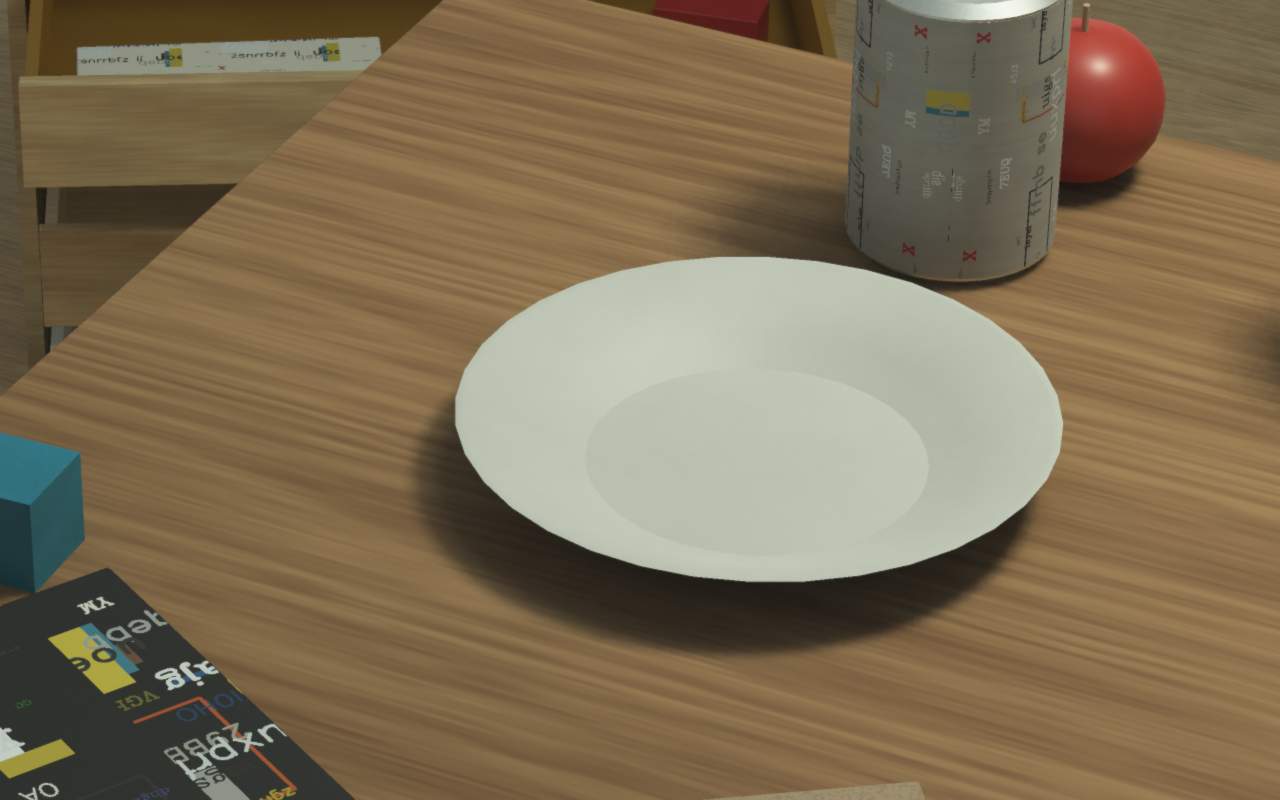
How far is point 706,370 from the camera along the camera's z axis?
62.42 inches

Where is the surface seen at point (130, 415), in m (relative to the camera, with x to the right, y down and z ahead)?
(-0.169, 0.005, 1.563)

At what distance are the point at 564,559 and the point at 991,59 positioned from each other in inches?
9.41

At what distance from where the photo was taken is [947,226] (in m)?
1.627

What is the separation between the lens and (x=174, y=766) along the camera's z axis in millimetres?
1377

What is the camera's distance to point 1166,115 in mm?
3585

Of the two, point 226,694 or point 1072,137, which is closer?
point 226,694

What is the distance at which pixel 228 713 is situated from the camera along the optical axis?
139.9cm

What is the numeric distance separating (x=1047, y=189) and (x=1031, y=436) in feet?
0.465

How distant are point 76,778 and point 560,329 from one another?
283 mm

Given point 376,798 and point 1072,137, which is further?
point 1072,137

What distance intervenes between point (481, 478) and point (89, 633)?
0.526ft

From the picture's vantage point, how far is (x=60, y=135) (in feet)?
9.477

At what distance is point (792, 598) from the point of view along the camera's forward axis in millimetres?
1480

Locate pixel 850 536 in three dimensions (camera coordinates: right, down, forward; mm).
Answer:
(67, 43, 1502)

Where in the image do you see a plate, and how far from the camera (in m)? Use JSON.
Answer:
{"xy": [758, 419], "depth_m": 1.560}

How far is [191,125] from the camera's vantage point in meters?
2.892

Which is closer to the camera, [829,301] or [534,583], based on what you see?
[534,583]
